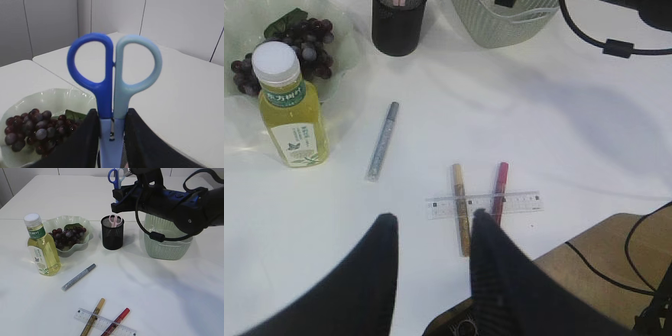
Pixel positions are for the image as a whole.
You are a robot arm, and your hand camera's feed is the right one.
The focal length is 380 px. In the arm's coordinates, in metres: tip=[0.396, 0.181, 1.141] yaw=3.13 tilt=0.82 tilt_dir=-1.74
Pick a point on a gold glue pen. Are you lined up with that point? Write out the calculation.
Gold glue pen: pixel (458, 184)
Going straight down, the gripper lands at: (380, 296)
Error right in the picture: about 0.100 m
Error up in the picture: about 0.146 m
Picture right, in the arm's axes = (cos(yaw), sin(yaw)) = (cos(3.13), sin(3.13)) = (-1.000, 0.012)
Picture up, in the arm's axes = (-sin(yaw), cos(yaw)) = (-0.012, -1.000)
Move = error right * picture right + error up * picture up = 0.100 * (-1.000, 0.012) + 0.146 * (-0.012, -1.000) = (-0.102, -0.145) m
New position = tip + move = (0.396, 0.181) + (-0.102, -0.145) = (0.294, 0.036) m
Distance to move = sqrt((-0.102)^2 + (-0.145)^2) = 0.177 m
Lined up (within 0.02 m)? 0.177 >= 0.02, so no
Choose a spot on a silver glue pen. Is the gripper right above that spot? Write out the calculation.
Silver glue pen: pixel (383, 141)
Going straight down, the gripper lands at: (380, 296)
Error right in the picture: about -0.008 m
Error up in the picture: about 0.204 m
Picture right, in the arm's axes = (cos(yaw), sin(yaw)) = (cos(3.13), sin(3.13)) = (-1.000, 0.012)
Picture up, in the arm's axes = (-sin(yaw), cos(yaw)) = (-0.012, -1.000)
Move = error right * picture right + error up * picture up = -0.008 * (-1.000, 0.012) + 0.204 * (-0.012, -1.000) = (0.006, -0.204) m
New position = tip + move = (0.396, 0.181) + (0.006, -0.204) = (0.402, -0.023) m
Distance to move = sqrt(0.006^2 + (-0.204)^2) = 0.204 m
Lined up (within 0.02 m)? 0.204 >= 0.02, so no
